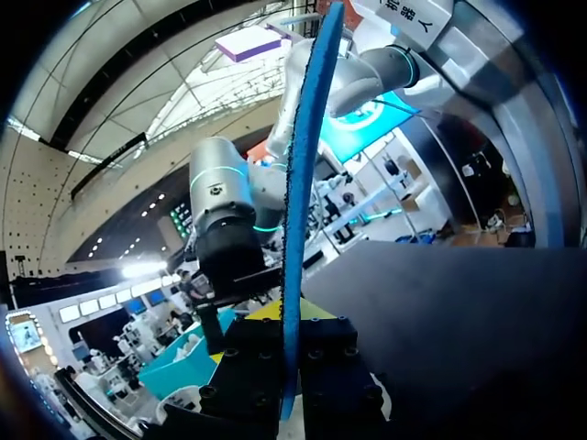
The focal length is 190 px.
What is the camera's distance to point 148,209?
5.627 m

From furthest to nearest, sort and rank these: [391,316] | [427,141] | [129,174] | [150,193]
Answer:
[150,193]
[129,174]
[427,141]
[391,316]

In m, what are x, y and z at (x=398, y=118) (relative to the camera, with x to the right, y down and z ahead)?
(0.814, -0.808, 1.152)

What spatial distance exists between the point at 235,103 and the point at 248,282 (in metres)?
6.548

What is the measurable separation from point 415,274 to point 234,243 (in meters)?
0.397

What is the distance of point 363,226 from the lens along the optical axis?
4.480m

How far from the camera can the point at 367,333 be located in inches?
12.05

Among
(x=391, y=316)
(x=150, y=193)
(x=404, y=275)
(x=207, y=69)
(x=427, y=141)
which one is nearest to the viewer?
(x=391, y=316)

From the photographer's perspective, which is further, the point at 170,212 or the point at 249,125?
the point at 170,212

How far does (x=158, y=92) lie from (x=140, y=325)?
646.8 centimetres

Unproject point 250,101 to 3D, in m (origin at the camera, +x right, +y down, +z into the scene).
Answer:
(-1.317, -4.004, 5.278)

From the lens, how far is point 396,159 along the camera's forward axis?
2.912 m

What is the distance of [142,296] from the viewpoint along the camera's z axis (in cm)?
459.5

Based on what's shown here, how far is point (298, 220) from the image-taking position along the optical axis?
0.063 metres

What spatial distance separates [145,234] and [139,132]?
362.0cm

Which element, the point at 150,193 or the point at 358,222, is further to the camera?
the point at 150,193

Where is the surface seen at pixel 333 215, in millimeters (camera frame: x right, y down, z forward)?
(699, -148, 3190)

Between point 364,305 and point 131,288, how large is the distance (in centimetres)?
730.4

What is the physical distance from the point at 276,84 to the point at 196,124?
9.495 feet

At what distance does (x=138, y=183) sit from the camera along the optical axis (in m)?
4.886

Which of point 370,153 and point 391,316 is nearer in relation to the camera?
point 391,316

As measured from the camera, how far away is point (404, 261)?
0.451m

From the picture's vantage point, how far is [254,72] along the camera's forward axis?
14.417 feet
